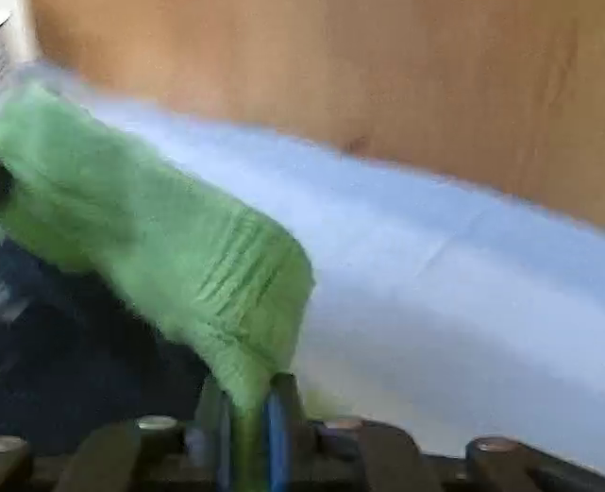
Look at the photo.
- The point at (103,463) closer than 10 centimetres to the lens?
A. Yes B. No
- A. Yes
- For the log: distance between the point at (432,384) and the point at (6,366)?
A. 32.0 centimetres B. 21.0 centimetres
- B. 21.0 centimetres
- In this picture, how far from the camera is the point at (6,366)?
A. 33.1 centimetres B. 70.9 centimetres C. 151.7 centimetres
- A. 33.1 centimetres
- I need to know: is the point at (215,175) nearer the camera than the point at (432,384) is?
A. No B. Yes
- A. No
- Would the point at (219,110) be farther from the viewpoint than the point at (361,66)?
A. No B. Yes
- B. Yes
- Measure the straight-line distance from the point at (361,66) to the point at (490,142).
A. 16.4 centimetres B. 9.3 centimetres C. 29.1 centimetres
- B. 9.3 centimetres
